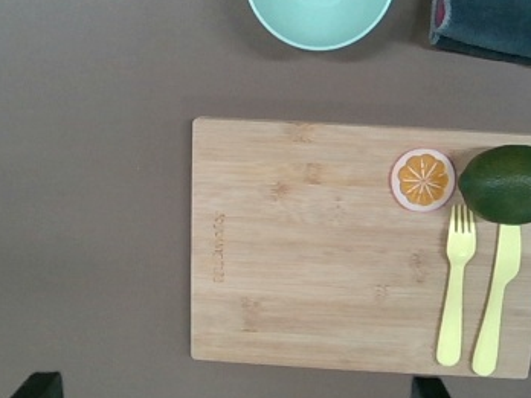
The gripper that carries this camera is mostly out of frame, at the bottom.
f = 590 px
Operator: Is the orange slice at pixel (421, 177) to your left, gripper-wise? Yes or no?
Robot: no
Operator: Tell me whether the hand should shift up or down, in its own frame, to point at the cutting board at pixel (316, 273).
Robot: down
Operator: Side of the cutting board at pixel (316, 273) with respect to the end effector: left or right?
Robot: right
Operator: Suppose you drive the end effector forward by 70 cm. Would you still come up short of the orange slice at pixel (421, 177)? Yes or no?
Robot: no
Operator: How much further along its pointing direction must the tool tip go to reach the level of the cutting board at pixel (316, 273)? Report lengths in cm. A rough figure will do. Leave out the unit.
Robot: 38
